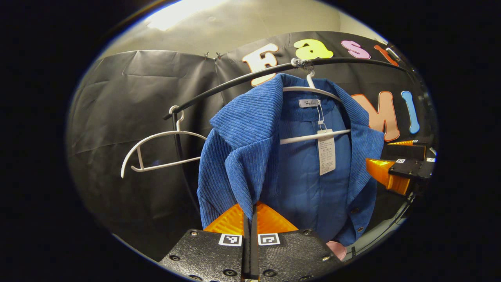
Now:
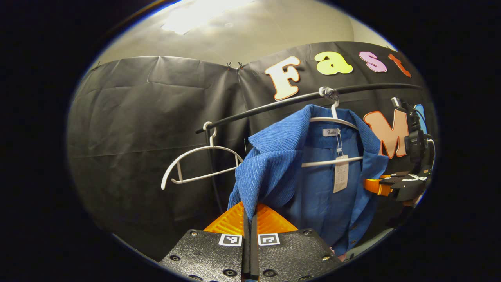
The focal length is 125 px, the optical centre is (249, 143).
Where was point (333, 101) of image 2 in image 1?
[308, 71]
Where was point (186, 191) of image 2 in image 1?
[160, 186]
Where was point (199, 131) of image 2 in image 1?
[166, 117]
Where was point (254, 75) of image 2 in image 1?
[231, 63]
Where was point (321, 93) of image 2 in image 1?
[293, 63]
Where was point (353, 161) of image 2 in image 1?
[339, 135]
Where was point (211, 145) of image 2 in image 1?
[177, 130]
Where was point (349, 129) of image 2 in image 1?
[330, 101]
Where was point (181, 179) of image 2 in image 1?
[142, 167]
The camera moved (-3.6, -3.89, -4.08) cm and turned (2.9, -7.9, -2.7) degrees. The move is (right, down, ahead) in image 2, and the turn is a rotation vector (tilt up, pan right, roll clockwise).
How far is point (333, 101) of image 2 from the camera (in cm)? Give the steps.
In image 1: (308, 71)
Lens distortion: too large to triangulate
Depth by eye: about 21.3 cm
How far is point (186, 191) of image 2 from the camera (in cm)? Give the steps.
In image 1: (160, 186)
Lens distortion: too large to triangulate
Depth by eye: about 44.8 cm
